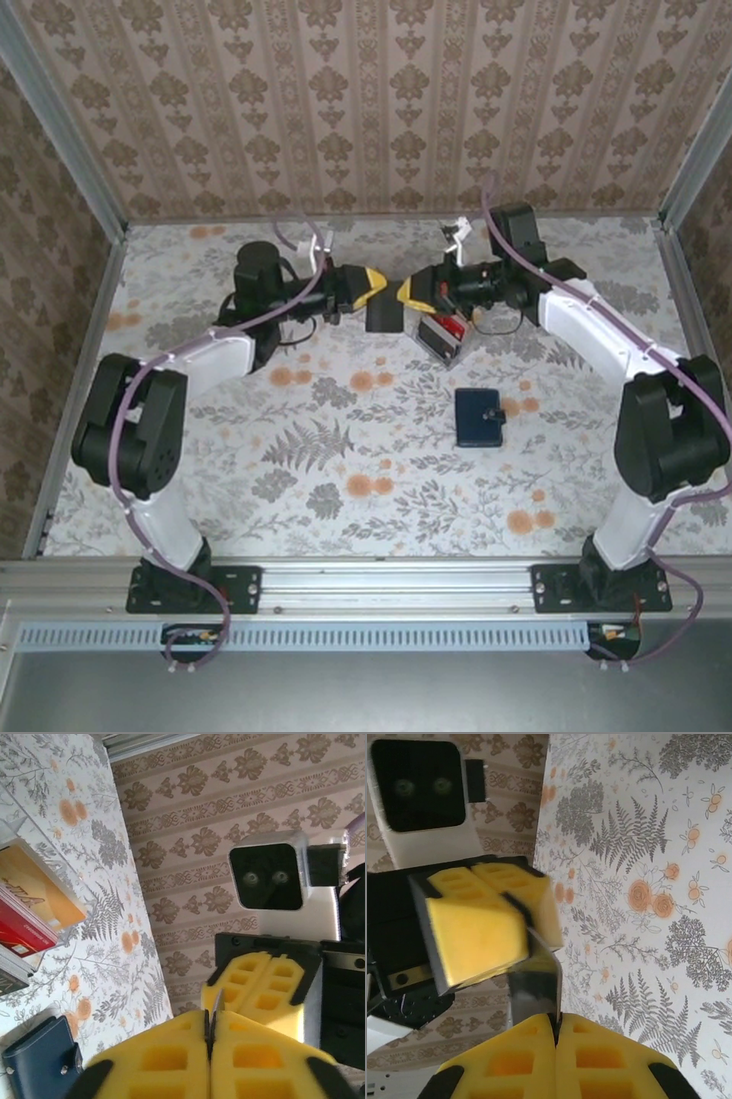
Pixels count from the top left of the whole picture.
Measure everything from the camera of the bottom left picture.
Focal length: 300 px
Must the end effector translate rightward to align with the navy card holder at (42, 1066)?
No.
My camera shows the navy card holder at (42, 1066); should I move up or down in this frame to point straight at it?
down
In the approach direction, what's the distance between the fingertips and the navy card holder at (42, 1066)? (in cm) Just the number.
12.4
